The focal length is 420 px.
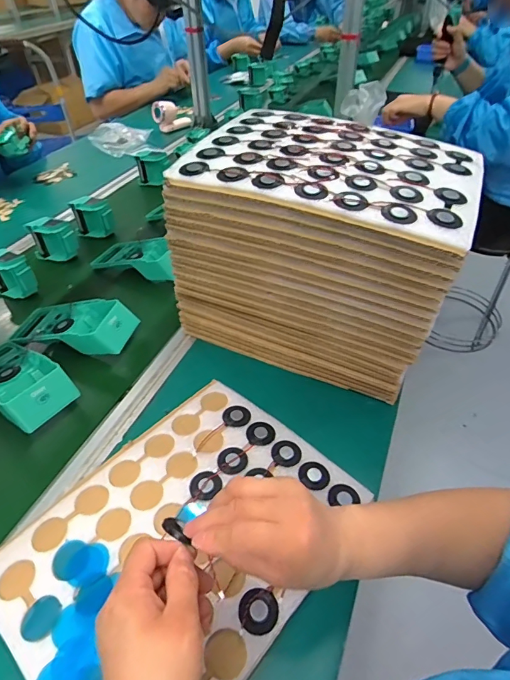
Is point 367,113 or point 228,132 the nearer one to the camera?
point 228,132

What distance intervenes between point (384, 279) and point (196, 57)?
3.619 feet

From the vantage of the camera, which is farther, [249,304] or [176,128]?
[176,128]

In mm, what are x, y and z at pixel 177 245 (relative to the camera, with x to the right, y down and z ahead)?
(-95, -115, 507)

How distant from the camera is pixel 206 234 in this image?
18.77 inches

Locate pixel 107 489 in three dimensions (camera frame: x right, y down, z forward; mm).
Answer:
(-157, 159, 443)

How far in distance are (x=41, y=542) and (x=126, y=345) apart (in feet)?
0.961

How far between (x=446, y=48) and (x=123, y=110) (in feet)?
3.639

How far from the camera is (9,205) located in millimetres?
958

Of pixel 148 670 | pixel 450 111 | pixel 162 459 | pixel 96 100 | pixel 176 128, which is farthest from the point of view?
pixel 96 100

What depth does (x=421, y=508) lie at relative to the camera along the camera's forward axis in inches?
14.26

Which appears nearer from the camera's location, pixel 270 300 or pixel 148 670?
pixel 148 670

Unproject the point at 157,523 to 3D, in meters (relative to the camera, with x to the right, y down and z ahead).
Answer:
(-0.098, 0.185, 0.417)

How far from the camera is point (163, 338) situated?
2.111 feet

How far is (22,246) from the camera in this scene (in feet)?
2.717

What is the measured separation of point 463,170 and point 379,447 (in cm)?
34.5

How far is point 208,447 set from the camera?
48.0 cm

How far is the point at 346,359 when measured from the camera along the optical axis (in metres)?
0.516

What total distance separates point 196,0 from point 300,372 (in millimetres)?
1107

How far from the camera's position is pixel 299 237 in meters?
0.429

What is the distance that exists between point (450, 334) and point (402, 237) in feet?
5.174

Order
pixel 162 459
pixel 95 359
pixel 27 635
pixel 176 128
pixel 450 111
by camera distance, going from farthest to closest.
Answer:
pixel 176 128
pixel 450 111
pixel 95 359
pixel 162 459
pixel 27 635

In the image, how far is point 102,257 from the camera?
0.782 m
